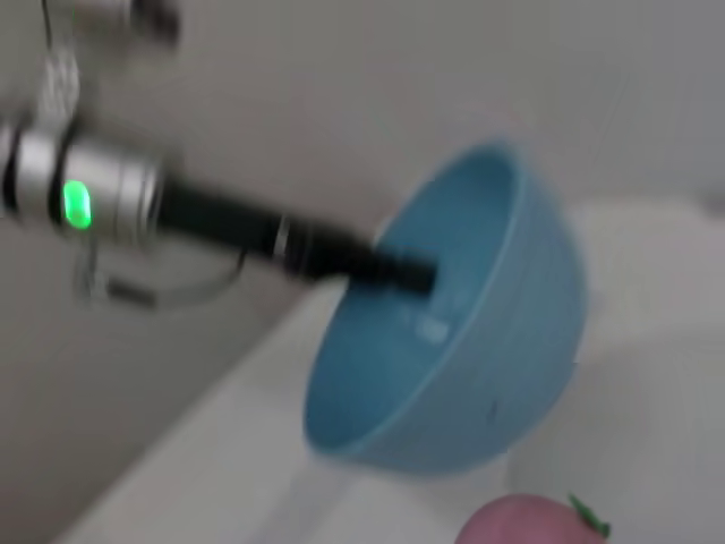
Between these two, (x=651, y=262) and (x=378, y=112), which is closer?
(x=651, y=262)

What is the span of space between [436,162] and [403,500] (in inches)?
15.72

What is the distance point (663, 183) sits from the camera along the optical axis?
0.521 meters

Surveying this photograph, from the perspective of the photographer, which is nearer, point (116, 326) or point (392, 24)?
point (392, 24)

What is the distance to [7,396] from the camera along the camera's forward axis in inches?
40.79

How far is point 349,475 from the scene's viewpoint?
1.581 ft

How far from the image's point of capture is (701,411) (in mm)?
365

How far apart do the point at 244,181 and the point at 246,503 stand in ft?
1.739

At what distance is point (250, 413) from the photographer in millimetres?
633

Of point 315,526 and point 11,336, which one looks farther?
point 11,336

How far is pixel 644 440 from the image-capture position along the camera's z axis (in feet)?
1.207

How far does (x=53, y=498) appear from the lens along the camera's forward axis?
45.48 inches

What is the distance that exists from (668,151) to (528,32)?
0.434 feet

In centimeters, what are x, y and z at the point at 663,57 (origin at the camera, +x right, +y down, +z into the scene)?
(18.6, -13.8, 44.0)

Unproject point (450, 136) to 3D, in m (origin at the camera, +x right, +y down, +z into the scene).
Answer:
(0.079, -0.135, 0.678)

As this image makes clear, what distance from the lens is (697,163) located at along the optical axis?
484 millimetres

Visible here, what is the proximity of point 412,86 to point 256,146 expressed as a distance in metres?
0.341

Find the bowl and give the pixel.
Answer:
(476, 329)
